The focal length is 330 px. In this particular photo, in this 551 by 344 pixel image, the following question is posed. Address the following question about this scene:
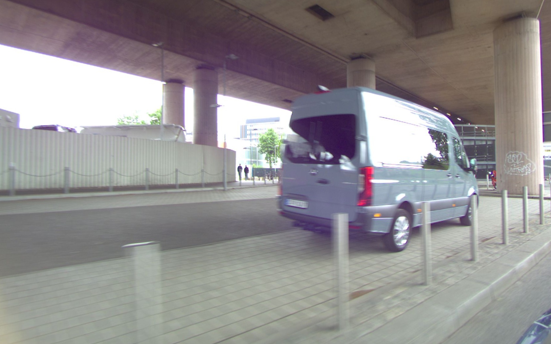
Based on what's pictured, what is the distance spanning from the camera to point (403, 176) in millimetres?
5376

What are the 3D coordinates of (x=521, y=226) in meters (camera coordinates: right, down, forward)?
(5.33, 1.14, 6.99)

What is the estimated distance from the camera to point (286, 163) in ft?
19.4

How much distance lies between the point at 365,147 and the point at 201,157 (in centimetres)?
1848

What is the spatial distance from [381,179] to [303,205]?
1.36 metres

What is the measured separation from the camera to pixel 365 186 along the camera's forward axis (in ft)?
15.7

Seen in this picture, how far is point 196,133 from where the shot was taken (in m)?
24.9

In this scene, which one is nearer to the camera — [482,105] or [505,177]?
[505,177]

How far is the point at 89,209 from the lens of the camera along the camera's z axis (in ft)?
30.1

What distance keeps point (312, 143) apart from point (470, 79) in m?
29.2

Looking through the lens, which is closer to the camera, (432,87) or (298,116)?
(298,116)

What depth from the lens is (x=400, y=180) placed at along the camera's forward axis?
531 centimetres

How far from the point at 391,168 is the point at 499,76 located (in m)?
15.9

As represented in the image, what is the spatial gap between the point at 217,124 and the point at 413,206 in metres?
21.3

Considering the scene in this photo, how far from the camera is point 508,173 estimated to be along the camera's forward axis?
16324 millimetres

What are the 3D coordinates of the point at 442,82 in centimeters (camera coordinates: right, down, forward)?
(1528, -788, 2930)

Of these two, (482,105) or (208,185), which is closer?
(208,185)

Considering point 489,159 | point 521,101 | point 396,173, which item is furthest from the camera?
point 489,159

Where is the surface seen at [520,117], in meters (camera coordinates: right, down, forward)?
(12.12, -2.58, 15.80)

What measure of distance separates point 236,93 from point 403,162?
2980cm

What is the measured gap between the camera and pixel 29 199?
412 inches

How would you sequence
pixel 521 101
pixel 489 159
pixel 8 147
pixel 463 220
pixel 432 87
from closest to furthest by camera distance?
1. pixel 463 220
2. pixel 8 147
3. pixel 521 101
4. pixel 432 87
5. pixel 489 159

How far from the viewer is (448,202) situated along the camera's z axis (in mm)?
6706
